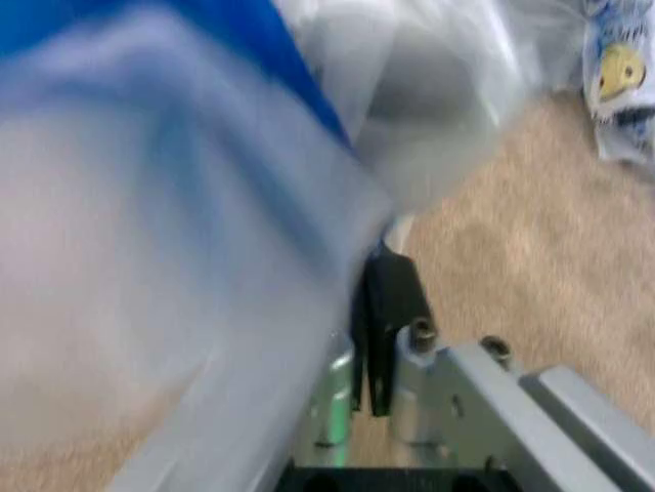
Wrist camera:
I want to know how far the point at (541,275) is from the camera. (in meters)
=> 0.486
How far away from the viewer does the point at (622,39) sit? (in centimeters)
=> 55.3
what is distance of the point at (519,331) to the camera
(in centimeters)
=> 44.7
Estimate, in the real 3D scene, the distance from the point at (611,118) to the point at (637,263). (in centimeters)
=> 20.3
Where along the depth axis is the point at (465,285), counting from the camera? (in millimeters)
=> 461
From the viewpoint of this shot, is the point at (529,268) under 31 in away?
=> Yep
